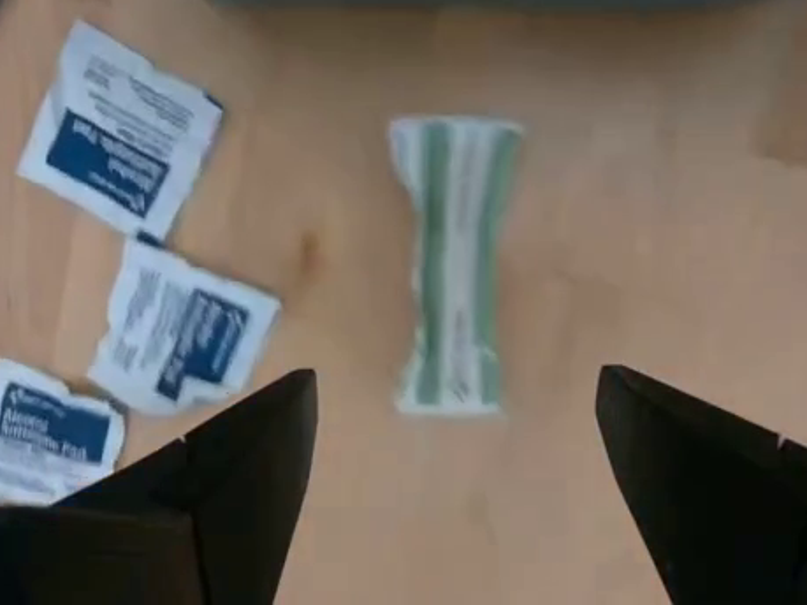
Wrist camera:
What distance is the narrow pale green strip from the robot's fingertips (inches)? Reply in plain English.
2 inches.

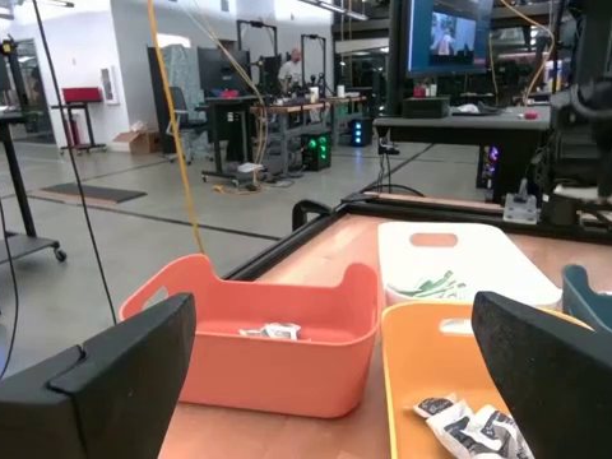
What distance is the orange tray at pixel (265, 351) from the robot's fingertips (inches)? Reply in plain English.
8 inches.

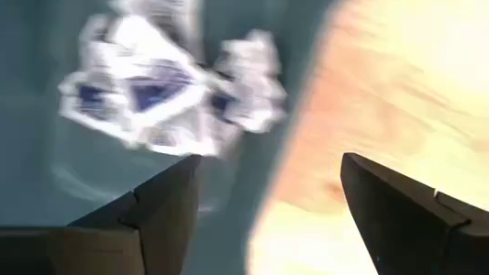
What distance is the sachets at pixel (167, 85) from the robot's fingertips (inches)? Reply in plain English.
3 inches.

